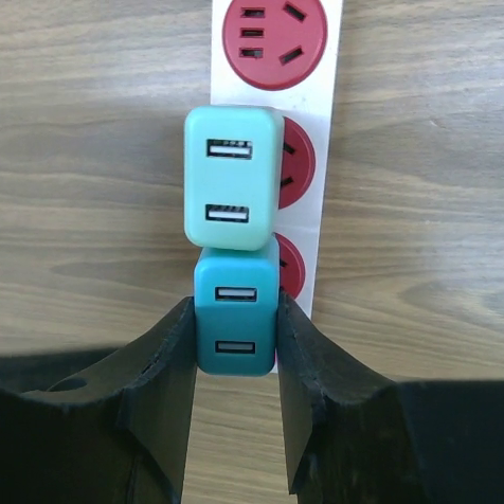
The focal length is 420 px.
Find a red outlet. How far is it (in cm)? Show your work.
Pixel: (273, 35)
Opposite edges: (223, 42), (325, 42)
Size in the image = 325 − 223 = 102 px
True size ≈ 3.5 cm
Depth = focal length × true size ÷ size in the image = 420 × 3.5 ÷ 102 = 14.4 cm
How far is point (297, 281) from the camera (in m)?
0.176
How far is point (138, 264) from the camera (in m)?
0.222
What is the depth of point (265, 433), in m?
0.235
